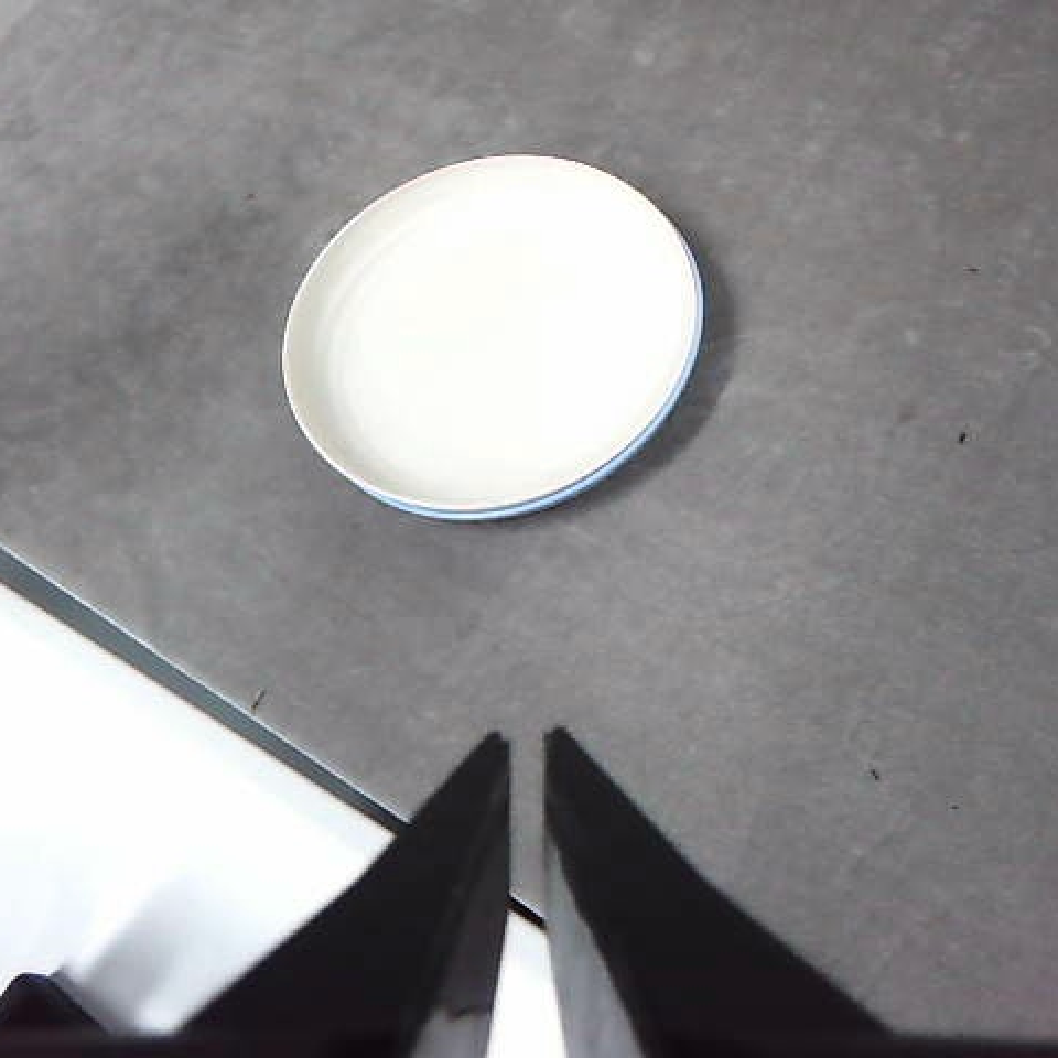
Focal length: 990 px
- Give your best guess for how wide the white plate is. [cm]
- About 19.6 cm
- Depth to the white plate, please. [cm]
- About 49.6 cm
